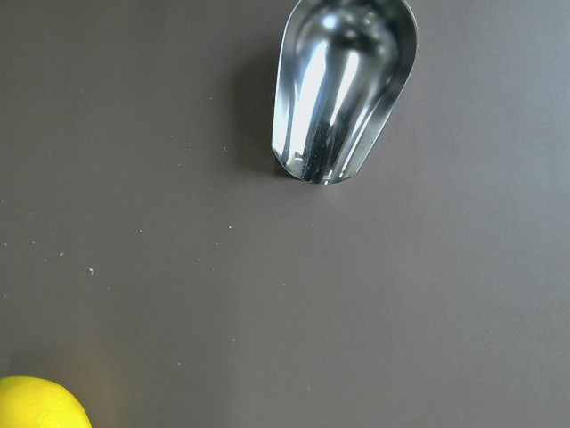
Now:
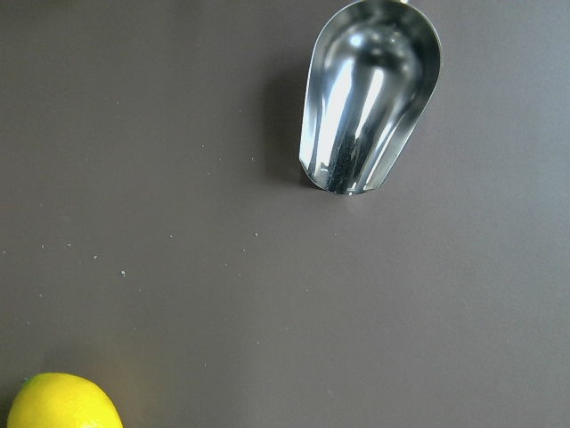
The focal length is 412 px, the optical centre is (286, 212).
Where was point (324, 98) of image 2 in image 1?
[297, 83]
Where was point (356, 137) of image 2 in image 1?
[331, 124]
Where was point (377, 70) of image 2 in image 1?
[351, 53]
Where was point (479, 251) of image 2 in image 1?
[460, 239]
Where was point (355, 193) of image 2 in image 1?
[332, 182]
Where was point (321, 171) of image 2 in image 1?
[295, 160]
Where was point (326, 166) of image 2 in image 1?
[300, 155]
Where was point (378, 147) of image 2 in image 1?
[353, 133]
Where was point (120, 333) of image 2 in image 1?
[89, 333]
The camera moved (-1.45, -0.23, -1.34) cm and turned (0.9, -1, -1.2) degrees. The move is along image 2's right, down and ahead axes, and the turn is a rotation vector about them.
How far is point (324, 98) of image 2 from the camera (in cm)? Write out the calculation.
Same point in image 1: (297, 83)
Lens distortion: small
Corrected for the turn = (297, 83) rotated by (-0.9, 1, 1.2) degrees = (307, 90)
Disparity in x = 307 - 324 = -17 px
Pixels from centre = 307 - 286 = 21 px
Depth = (focal length × move right - pixels from centre × move ahead) / disparity = (412 × (-1.45) - 21 × (-1.34)) / (-17) = (-597.4 - (-28.14)) / (-17) = -569.26 / (-17) = 33.5 cm
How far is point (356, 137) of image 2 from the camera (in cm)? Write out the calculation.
Same point in image 1: (331, 124)
Lens distortion: small
Corrected for the turn = (331, 124) rotated by (-0.9, 1, 1.2) degrees = (340, 132)
Disparity in x = 340 - 356 = -16 px
Pixels from centre = 340 - 286 = 54 px
Depth = (focal length × move right - pixels from centre × move ahead) / disparity = (412 × (-1.45) - 54 × (-1.34)) / (-16) = (-597.4 - (-72.36)) / (-16) = -525.04 / (-16) = 32.8 cm
